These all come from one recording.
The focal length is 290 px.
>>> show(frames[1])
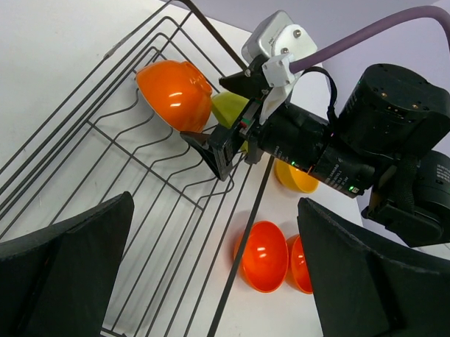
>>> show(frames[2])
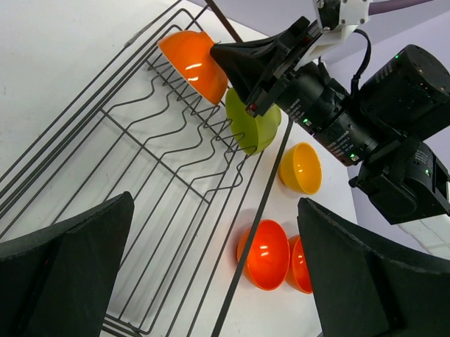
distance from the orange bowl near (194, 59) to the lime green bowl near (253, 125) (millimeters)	130
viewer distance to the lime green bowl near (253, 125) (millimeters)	427
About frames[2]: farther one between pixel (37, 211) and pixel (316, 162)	pixel (316, 162)
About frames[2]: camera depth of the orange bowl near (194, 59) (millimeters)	351
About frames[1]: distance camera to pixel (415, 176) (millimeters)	249
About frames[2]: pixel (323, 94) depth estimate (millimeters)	278
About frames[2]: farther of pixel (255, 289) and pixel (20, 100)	pixel (255, 289)
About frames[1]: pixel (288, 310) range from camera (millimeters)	558
